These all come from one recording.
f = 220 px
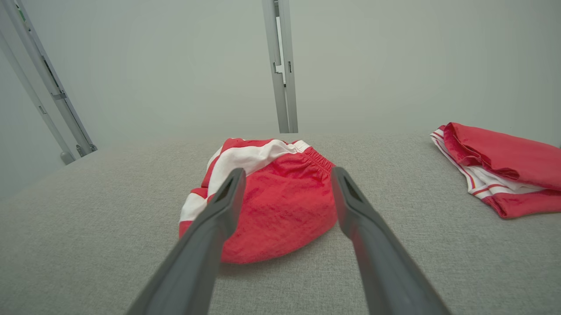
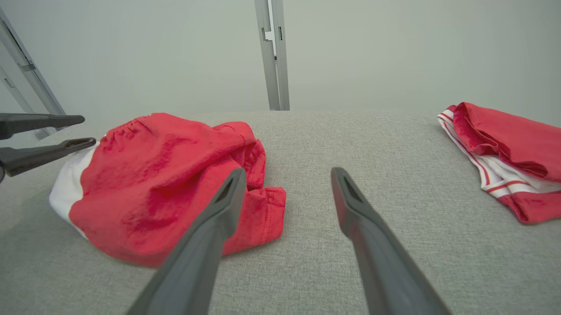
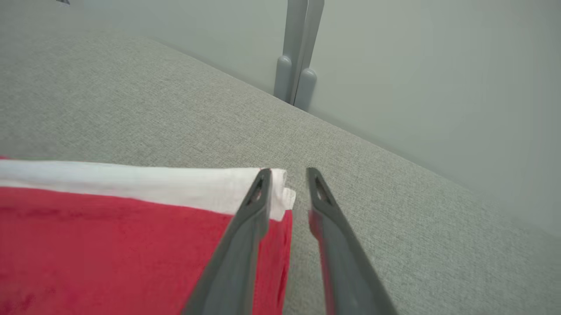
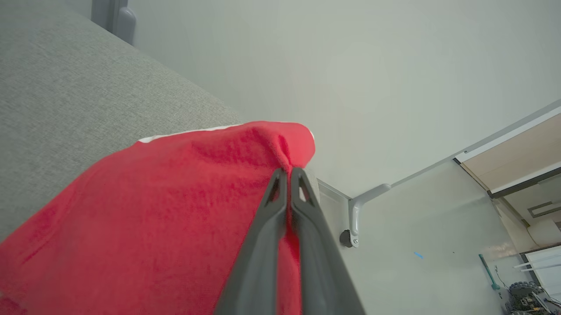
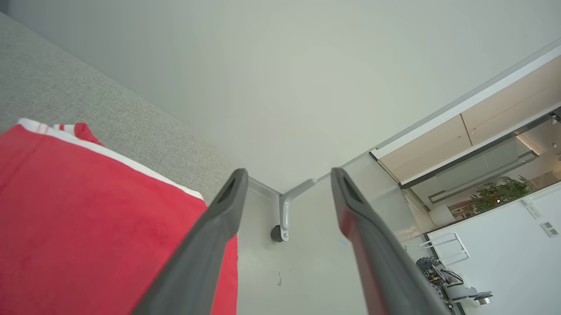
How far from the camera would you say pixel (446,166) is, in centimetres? 332.4 cm
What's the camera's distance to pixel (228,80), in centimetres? 56.0 cm
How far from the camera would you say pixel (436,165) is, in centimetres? 331.7 cm
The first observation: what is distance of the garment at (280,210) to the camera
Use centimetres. 21.7 cm
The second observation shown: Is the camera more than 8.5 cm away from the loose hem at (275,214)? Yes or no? yes
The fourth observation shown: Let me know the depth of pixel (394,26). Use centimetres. 44.8 cm
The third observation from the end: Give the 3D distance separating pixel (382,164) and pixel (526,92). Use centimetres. 20.7 cm
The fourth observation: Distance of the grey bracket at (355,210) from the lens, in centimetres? 90.6 cm
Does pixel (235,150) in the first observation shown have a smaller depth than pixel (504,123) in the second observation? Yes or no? yes
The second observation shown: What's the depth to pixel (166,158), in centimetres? 21.2 cm
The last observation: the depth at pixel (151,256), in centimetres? 18.5 cm
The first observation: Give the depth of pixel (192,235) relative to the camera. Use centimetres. 7.1 cm
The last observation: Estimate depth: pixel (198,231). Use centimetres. 7.5 cm
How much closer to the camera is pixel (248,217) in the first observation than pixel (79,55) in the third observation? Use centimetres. 4.3 cm
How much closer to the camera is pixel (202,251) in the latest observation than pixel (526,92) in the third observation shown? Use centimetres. 18.1 cm
